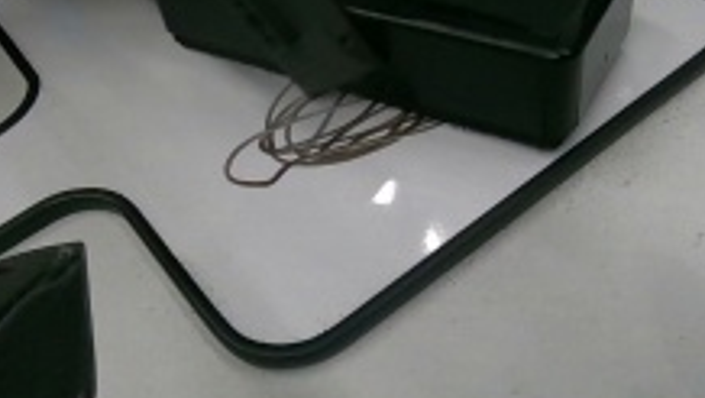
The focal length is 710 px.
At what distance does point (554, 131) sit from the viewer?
164mm

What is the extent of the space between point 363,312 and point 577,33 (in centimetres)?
7.5

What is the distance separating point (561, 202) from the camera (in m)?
0.164

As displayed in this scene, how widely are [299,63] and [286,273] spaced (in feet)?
0.170

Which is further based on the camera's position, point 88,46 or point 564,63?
point 88,46

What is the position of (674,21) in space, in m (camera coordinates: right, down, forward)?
(0.088, -0.049, 0.192)

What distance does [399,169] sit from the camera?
173 mm

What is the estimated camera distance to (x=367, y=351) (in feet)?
0.484

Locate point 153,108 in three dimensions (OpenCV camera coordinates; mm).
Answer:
(-57, -26, 203)

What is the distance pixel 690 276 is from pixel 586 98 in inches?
1.90

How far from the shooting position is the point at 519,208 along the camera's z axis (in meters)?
0.162

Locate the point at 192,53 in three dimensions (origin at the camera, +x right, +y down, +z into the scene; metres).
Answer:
(-0.049, -0.044, 0.217)

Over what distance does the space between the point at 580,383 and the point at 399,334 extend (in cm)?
3.7

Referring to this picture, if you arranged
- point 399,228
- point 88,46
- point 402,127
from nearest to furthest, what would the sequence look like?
point 399,228 < point 402,127 < point 88,46

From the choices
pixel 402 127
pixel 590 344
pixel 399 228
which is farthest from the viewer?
pixel 402 127

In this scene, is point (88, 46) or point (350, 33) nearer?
point (350, 33)

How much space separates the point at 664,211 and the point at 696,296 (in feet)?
0.073

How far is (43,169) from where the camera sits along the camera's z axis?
19.3 centimetres

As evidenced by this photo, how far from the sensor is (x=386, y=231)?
162 mm

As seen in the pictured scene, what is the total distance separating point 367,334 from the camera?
15.0 cm

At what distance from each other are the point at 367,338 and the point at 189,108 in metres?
0.090

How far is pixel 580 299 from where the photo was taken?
14.7cm
